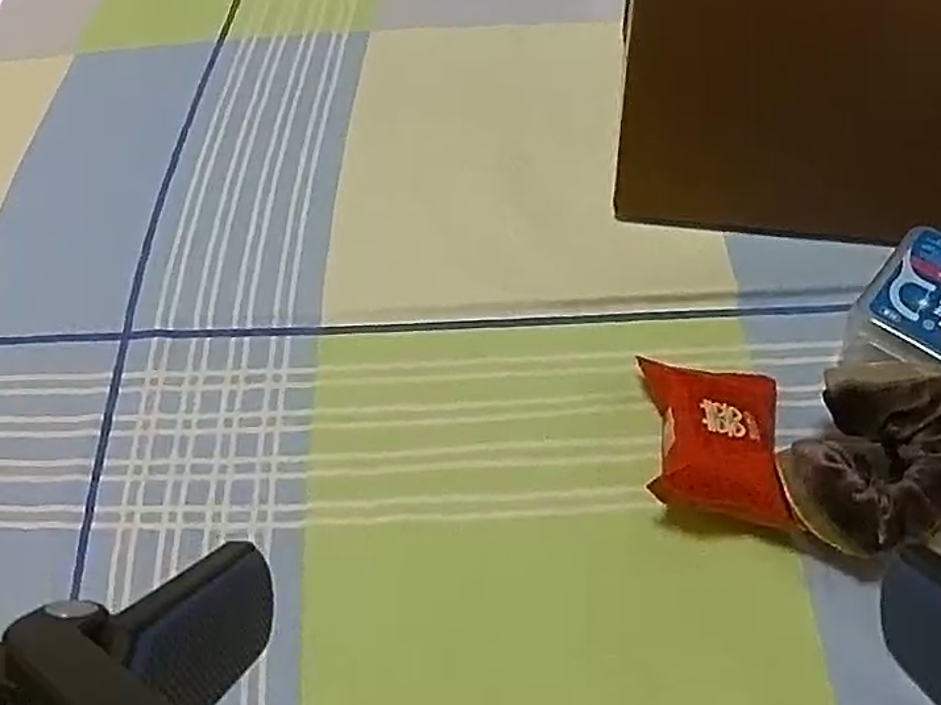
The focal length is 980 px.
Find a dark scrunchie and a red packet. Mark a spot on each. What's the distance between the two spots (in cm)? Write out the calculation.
Dark scrunchie: at (883, 460), depth ≈ 27.4 cm
Red packet: at (718, 447), depth ≈ 27.8 cm
Offset in the image plane ≈ 4.9 cm
Depth offset = 27.8 − 27.4 = 0.4 cm
Distance = √(offset in the image plane² + depth offset²) = √(4.9² + 0.4²) = 4.9 cm
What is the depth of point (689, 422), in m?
0.283
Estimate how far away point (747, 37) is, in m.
0.295
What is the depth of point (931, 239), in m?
0.328
